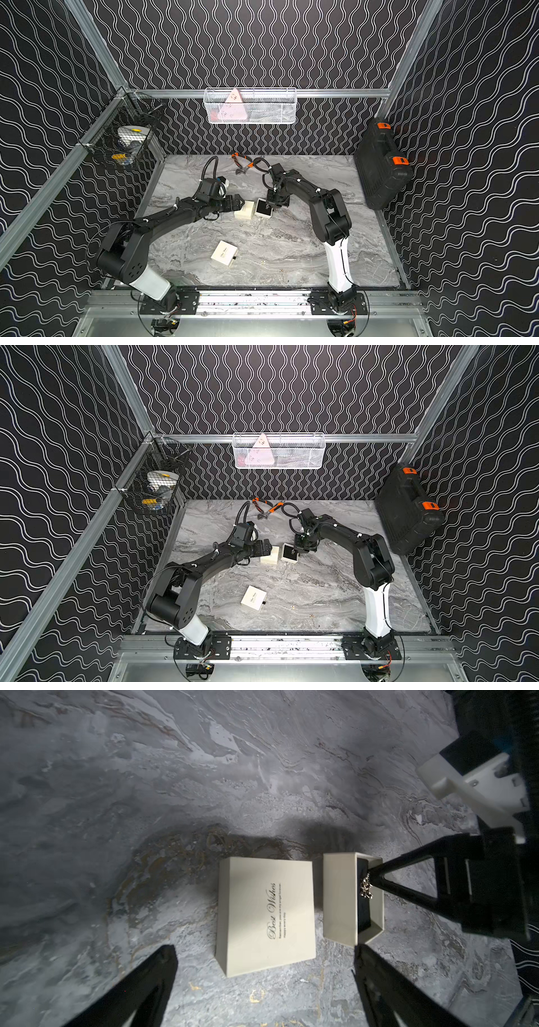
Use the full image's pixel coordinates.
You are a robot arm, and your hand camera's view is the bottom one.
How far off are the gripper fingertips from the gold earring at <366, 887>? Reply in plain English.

Right now, the gold earring at <366, 887> is 168 mm from the gripper tips.

